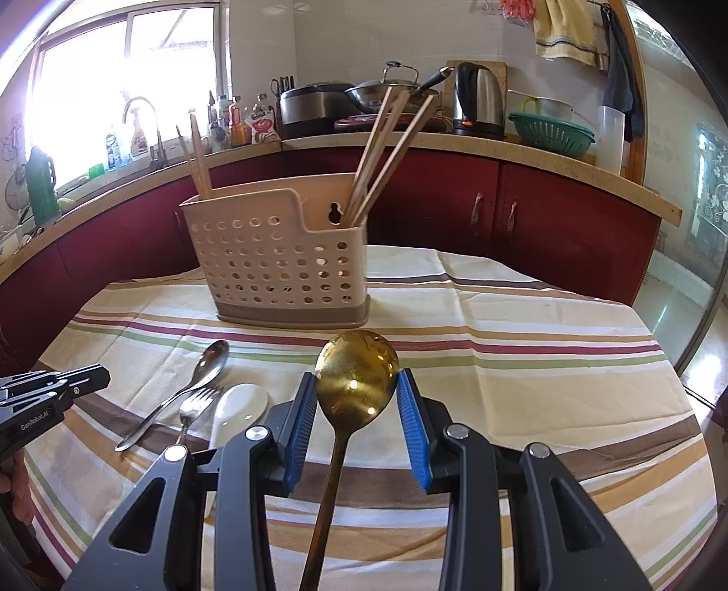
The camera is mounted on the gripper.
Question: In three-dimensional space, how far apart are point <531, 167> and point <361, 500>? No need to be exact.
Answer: roughly 58 cm

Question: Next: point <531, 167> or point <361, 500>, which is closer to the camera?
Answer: point <361, 500>

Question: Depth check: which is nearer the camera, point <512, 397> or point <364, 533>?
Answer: point <364, 533>

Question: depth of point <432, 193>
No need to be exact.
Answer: roughly 58 cm

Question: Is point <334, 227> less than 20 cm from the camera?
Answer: no

